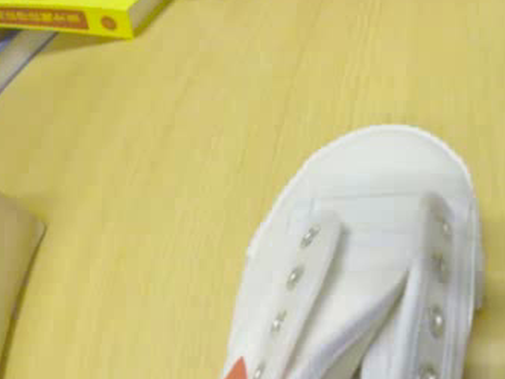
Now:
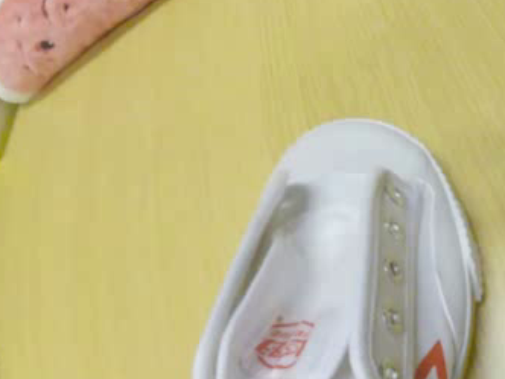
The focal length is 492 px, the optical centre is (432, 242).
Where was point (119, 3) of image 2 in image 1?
out of view
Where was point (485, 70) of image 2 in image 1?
out of view
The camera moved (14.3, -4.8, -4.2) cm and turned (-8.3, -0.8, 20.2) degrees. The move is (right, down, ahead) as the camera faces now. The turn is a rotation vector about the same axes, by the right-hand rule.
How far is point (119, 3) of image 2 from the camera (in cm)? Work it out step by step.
Match in image 1: out of view, so can't triangulate
Depth ≈ 33.0 cm
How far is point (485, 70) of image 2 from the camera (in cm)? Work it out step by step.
Match in image 1: out of view, so can't triangulate
Depth ≈ 24.2 cm
